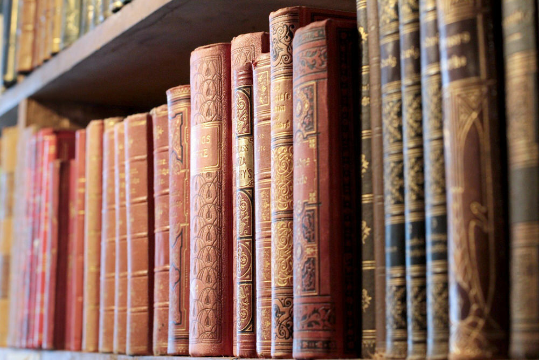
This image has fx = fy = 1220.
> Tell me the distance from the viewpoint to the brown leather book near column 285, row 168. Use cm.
Approx. 70.2 centimetres.
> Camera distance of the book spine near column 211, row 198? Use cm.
Approx. 76.8 centimetres.
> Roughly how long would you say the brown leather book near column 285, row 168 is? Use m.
Approx. 0.201 metres.
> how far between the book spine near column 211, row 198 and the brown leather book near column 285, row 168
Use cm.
Approx. 8.2 centimetres.
